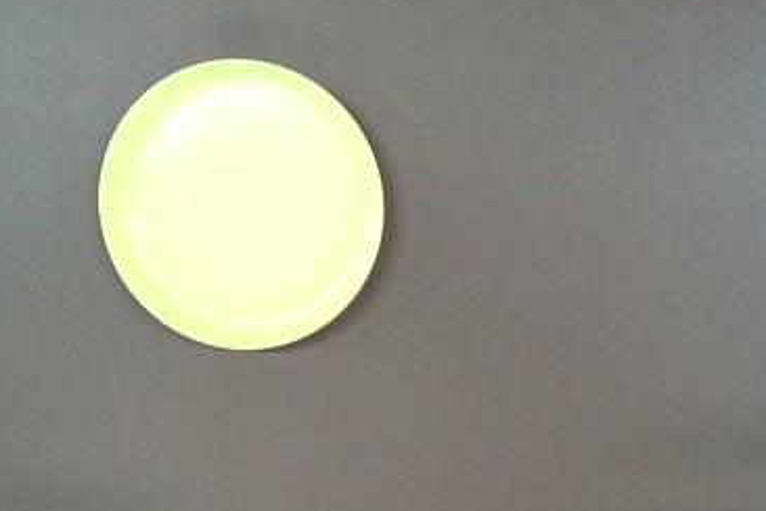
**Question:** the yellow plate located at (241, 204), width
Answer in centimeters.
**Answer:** It's about 19 centimeters across.

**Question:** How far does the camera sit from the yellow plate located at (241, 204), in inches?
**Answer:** The camera is 21 inches from the yellow plate located at (241, 204).

